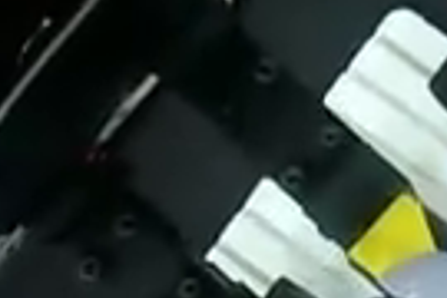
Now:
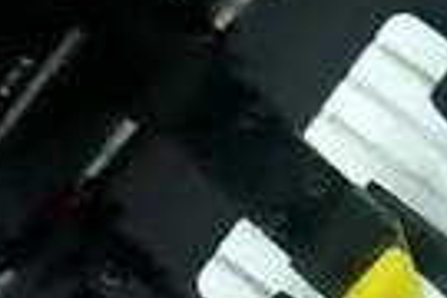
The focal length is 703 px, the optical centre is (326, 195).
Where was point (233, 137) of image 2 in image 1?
[249, 91]
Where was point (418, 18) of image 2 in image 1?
[417, 13]
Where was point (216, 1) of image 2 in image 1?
out of view
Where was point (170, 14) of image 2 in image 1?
out of view
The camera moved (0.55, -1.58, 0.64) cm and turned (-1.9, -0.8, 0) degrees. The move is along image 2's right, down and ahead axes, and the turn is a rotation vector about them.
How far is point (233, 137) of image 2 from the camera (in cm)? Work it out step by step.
In image 1: (249, 91)
Lens distortion: small
Without the rotation = (249, 91) rotated by (1.9, 0.8, 0) degrees = (259, 67)
Disparity in y = 67 - 137 = -70 px
Pixels from centre = 67 - 195 = -128 px
Depth = (focal length * move down - pixels from centre * move ahead) / disparity = (703 * (-1.58) - (-128) * 0.64) / (-70) = (-1110.74 - (-81.92)) / (-70) = -1028.82 / (-70) = 14.7 cm
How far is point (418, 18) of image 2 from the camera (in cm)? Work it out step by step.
In image 1: (417, 13)
Lens distortion: too large to triangulate
Depth: about 31.2 cm
